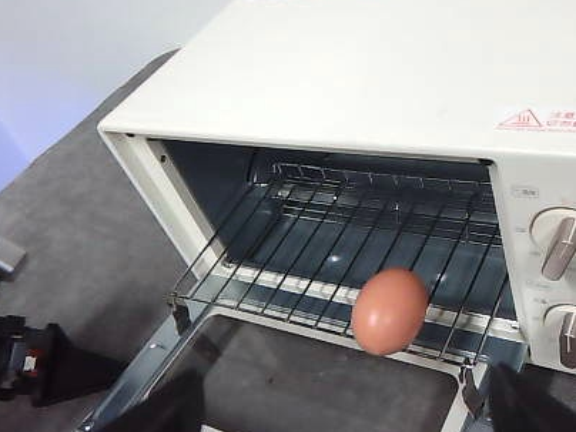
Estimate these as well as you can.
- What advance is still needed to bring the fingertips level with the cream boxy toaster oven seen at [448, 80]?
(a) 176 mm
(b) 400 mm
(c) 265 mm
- c
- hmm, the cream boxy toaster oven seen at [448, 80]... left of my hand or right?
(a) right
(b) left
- a
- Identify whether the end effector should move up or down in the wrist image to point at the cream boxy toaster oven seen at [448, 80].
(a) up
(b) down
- a
